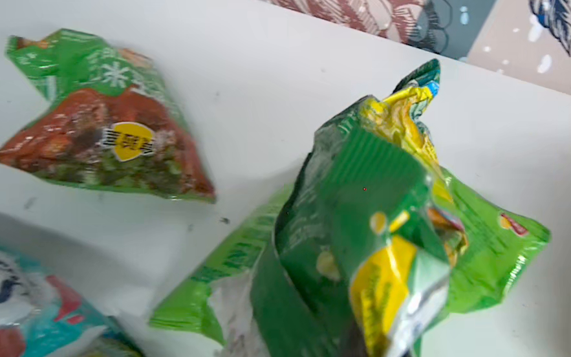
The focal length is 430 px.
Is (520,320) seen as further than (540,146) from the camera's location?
No

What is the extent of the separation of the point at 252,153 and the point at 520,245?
0.717ft

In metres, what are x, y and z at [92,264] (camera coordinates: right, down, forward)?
(-0.114, 0.045, 0.310)

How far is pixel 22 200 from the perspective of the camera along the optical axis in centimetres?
32.2

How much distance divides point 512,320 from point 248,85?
0.299 m

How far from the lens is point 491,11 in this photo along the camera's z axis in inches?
19.01

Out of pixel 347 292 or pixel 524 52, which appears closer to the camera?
pixel 347 292

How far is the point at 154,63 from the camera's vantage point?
40.3 centimetres

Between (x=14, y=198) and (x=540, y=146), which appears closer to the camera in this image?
(x=14, y=198)

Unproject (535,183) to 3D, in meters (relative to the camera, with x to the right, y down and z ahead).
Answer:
(0.271, 0.007, 0.440)

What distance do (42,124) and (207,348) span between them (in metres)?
0.157

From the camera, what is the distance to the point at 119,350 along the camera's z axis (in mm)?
271

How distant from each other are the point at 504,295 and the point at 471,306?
0.026 metres

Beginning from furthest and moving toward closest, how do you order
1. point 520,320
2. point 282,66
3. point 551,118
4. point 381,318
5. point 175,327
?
point 551,118
point 282,66
point 520,320
point 175,327
point 381,318

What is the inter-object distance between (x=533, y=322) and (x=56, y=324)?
0.335 meters

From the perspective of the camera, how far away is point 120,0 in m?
0.434

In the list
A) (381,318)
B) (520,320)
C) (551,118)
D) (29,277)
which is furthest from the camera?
(551,118)

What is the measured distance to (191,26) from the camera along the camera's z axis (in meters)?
0.439

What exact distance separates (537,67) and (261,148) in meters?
0.415

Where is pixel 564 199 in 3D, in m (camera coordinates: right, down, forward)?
(0.303, 0.024, 0.439)

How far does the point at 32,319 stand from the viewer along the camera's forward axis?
23.2cm

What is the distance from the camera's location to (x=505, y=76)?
1.748ft

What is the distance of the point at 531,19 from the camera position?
485mm
